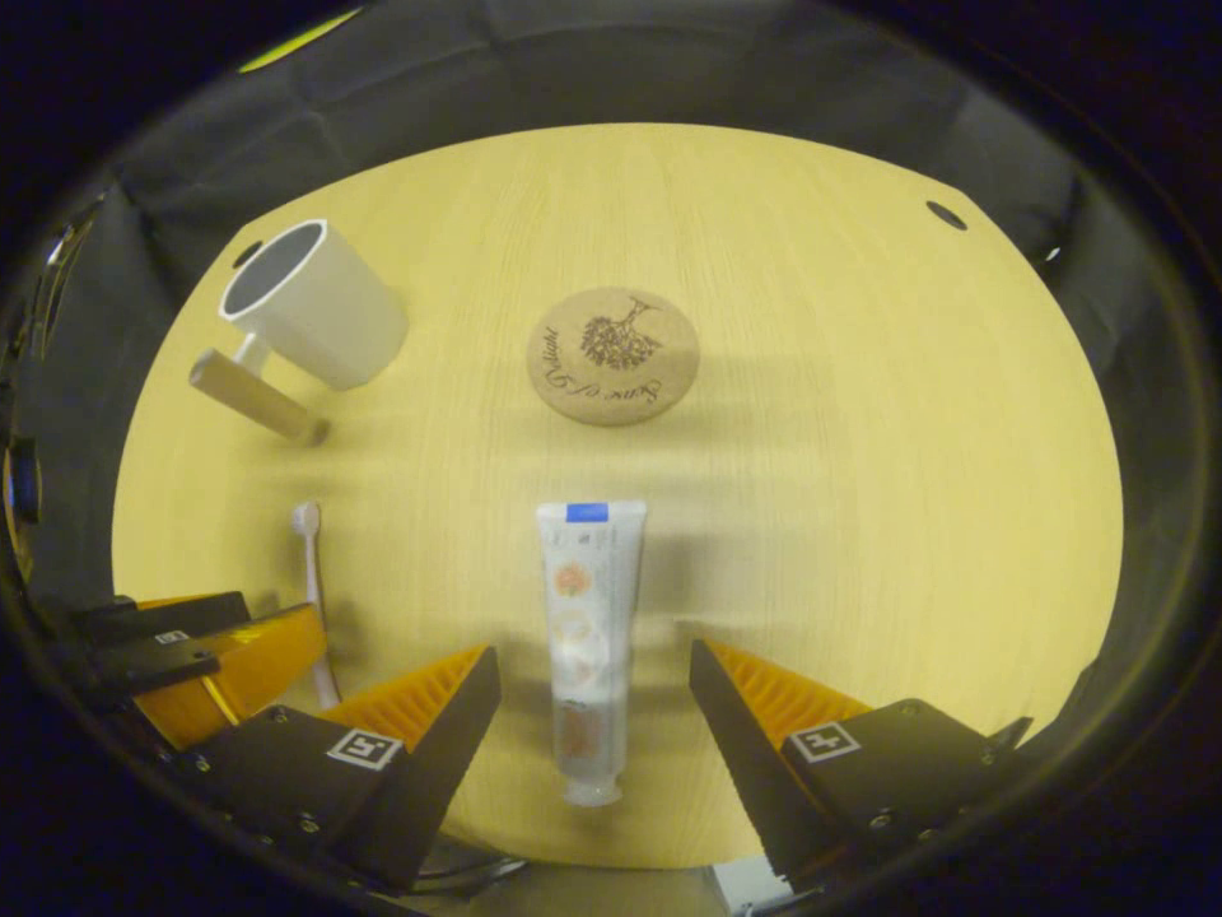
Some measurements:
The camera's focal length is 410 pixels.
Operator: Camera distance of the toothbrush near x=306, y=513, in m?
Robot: approx. 0.199 m
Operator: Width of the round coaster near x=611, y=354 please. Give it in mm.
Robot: approx. 93 mm
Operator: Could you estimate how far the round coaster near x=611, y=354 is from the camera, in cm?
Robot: approx. 21.0 cm
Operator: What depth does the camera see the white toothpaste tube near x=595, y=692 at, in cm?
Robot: approx. 14.2 cm
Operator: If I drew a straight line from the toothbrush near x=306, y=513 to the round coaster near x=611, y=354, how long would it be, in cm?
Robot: approx. 20.6 cm
